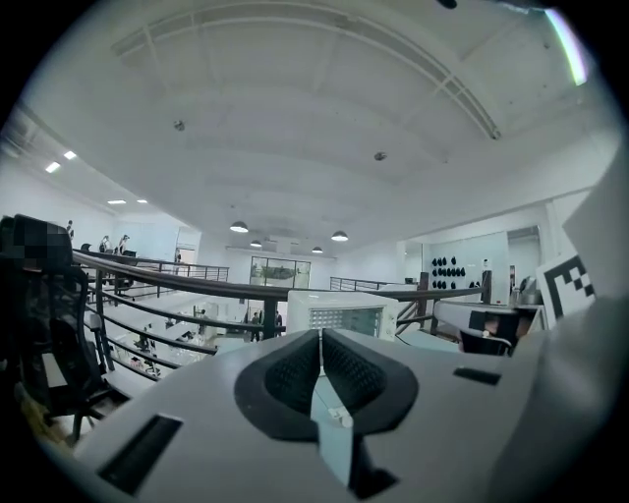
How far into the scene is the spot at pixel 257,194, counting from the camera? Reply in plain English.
I'd say 3.80 meters.
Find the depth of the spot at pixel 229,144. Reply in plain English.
2.23 meters.
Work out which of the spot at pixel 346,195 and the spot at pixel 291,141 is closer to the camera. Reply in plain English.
Going with the spot at pixel 291,141.
